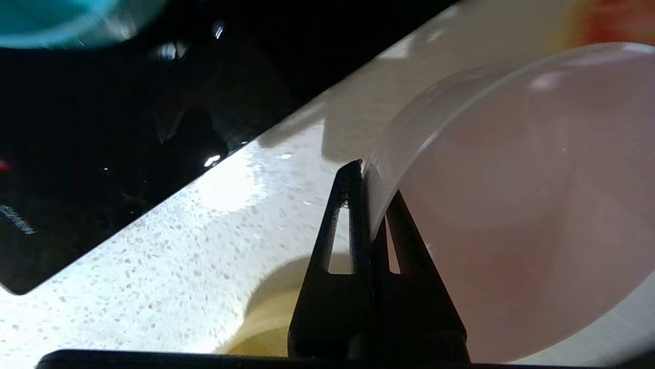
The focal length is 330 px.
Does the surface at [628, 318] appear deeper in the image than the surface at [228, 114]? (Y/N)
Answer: Y
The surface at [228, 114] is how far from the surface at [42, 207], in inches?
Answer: ~5.0 inches
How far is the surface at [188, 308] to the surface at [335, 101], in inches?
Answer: ~6.7 inches
